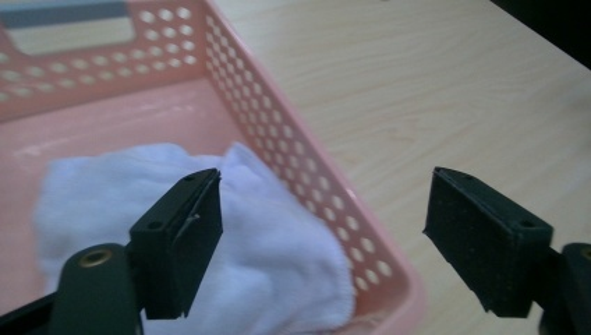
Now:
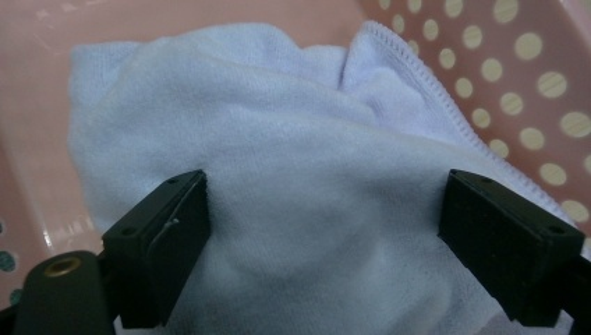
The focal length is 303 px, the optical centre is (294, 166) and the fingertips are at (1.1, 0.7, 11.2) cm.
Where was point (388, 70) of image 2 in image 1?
[243, 166]
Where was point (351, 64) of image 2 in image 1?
[223, 164]
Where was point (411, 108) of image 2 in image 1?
[256, 185]
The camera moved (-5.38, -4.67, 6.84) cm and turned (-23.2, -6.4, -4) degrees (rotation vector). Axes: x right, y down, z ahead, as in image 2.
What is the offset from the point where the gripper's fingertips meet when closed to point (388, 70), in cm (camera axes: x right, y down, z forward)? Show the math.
Match in image 1: (243, 166)
Lens distortion: small
With the camera's turn undone = (243, 166) rotated by (23.2, 6.4, 4) degrees = (279, 34)
Shift in x = 279 - 388 = -109 px
Pixels from centre = 279 - 294 = -15 px
Depth = (focal length * move right - pixels from centre * move ahead) / shift = (303 * (-5.38) - (-15) * 6.84) / (-109) = (-1630.14 - (-102.6)) / (-109) = -1527.54 / (-109) = 14.0 cm
Right of the camera = (x - centre x) * depth / focal length = (388 - 294) * 14.0 / 303 = 4.3 cm
Down from the camera = (y - centre y) * depth / focal length = (70 - 166) * 14.0 / 303 = -4.4 cm
From the fingertips = (right, down, depth) - fingertips = (4.3, -4.4, 14.0) - (1.1, 0.7, 11.2) = (3.2, -5.1, 2.8) cm
Is that point where the fingertips would close? no
